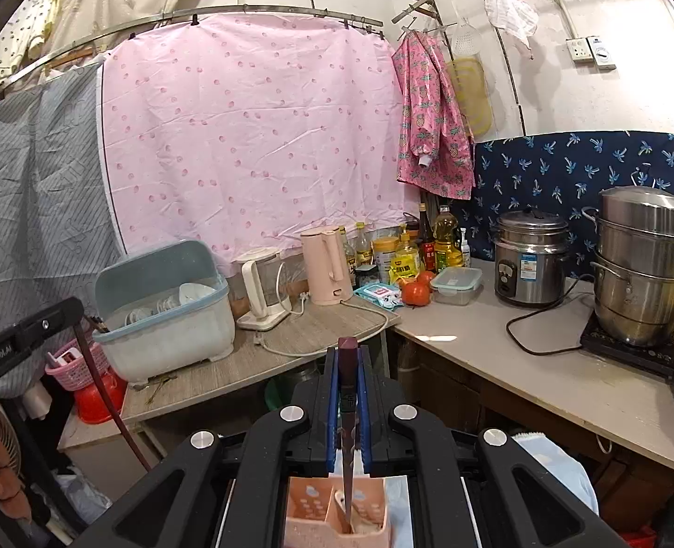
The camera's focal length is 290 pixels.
Operator: Could you estimate how far point x=114, y=305 is from the camera? A rough figure will do.
Robot: 68 centimetres
Operator: is point x=399, y=171 nearer to camera compared to point x=237, y=141
Robot: Nope
Operator: Compute the norm of the vector from point x=377, y=475 to point x=184, y=195. A rough figure will do.
Robot: 93 centimetres
Operator: Please tell me whether point x=184, y=195 or point x=377, y=475 is farther from the camera.
Robot: Point x=184, y=195
